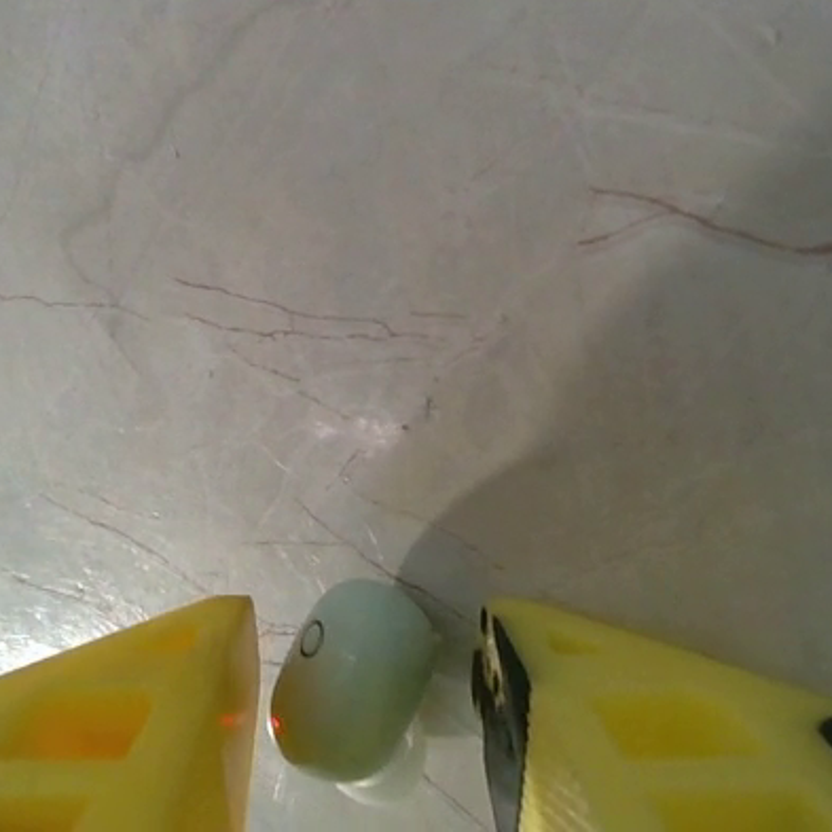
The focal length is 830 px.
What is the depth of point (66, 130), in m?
0.11
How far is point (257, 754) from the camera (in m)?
0.12
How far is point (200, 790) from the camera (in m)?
0.07
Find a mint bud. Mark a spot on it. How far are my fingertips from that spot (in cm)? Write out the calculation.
Where the fingertips would meet: at (371, 640), depth ~ 9.3 cm
Mint bud: at (352, 684), depth ~ 8.7 cm
Ahead = object depth - fingertip depth = 8.7 - 9.3 = -0.6 cm
Right of the fingertips ~ -0.2 cm
Down from the fingertips ~ 0.3 cm
Total distance = sqrt(ahead**2 + right**2 + down**2) = sqrt((-0.6)**2 + (-0.2)**2 + 0.3**2) = 0.7 cm
